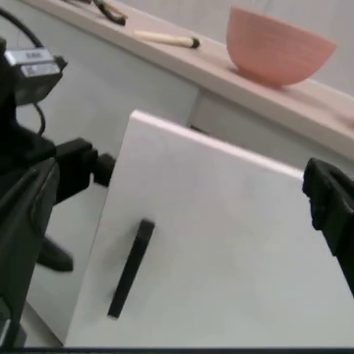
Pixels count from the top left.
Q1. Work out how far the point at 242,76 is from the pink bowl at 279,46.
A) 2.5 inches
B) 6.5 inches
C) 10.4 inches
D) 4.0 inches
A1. A) 2.5 inches

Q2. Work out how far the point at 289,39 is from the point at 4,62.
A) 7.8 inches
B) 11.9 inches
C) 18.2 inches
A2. B) 11.9 inches

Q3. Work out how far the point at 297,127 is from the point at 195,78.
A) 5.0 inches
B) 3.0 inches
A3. A) 5.0 inches

